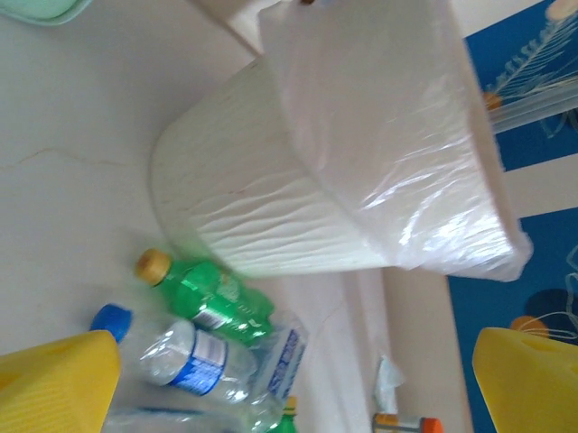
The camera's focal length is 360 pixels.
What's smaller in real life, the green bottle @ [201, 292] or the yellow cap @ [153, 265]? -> The yellow cap
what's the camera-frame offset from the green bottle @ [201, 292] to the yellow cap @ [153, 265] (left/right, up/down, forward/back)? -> Left 0.036 m, then up 0.028 m, then back 0.021 m
